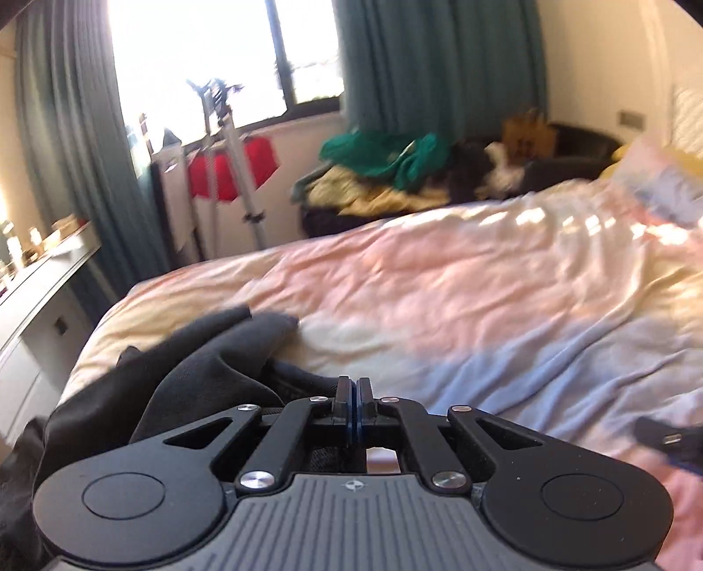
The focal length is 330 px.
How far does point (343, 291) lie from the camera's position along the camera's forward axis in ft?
1.675

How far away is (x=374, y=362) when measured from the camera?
1.254 feet

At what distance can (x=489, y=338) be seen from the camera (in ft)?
1.252

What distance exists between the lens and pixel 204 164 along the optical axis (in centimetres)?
112.7

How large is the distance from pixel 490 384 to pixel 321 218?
1200 mm

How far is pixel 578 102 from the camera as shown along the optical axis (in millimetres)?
1270

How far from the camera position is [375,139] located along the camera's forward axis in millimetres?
1468

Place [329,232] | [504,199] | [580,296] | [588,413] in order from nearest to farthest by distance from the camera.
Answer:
[588,413], [580,296], [504,199], [329,232]

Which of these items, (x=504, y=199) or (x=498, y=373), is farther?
(x=504, y=199)

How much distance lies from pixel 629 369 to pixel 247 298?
1.862ft

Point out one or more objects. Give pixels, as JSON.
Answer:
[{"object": "dark garment", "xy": [188, 378]}]

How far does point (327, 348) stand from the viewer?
414mm

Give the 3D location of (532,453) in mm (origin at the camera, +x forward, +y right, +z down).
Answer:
(64, 43, 35)

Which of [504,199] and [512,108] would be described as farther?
[512,108]

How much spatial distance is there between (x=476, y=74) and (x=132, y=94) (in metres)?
1.929

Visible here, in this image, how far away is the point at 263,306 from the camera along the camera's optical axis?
0.505 m

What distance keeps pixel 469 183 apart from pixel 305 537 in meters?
1.394

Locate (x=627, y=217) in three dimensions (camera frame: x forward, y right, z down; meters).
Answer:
(0.576, 0.680, -0.222)
